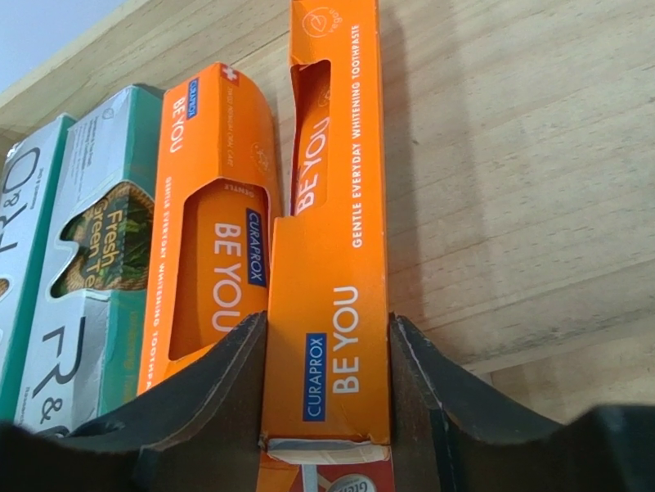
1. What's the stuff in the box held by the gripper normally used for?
It's used for brushing and whitening teeth.
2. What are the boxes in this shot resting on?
a light wooden surface
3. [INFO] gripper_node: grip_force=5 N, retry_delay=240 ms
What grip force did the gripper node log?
5 N
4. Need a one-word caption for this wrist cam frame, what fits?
Toothpaste
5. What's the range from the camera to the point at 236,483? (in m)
approx. 0.098 m
